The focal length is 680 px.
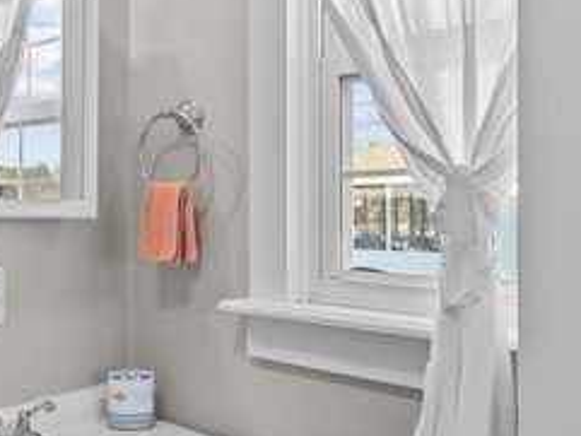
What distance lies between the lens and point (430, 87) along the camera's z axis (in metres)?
1.16

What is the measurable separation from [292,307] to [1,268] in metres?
0.65

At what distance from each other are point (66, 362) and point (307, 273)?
62 cm

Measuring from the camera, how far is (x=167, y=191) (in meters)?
1.55

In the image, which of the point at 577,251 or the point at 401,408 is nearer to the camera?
the point at 577,251

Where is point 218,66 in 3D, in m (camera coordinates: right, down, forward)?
(-0.18, -0.36, 1.58)

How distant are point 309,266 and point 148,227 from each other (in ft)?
1.25

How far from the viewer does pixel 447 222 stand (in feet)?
3.62

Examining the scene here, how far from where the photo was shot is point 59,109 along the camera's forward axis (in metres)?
1.47

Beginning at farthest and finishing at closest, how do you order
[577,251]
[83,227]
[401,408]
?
[83,227] → [401,408] → [577,251]

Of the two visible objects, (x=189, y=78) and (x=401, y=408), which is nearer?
(x=401, y=408)

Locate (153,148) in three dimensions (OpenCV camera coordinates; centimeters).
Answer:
(-36, -18, 170)

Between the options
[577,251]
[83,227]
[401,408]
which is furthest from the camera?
[83,227]

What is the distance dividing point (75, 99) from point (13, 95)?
0.52 feet

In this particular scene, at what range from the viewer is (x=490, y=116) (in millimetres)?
1083

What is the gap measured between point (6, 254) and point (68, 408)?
0.40 meters

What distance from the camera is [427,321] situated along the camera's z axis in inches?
51.0

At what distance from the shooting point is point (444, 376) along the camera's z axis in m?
1.09

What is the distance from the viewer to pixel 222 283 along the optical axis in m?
1.59

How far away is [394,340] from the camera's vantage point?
1305 mm

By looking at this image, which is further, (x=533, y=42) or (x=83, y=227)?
(x=83, y=227)

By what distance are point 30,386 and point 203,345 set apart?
16.4 inches

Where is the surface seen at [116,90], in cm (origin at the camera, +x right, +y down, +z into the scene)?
(-46, -33, 171)
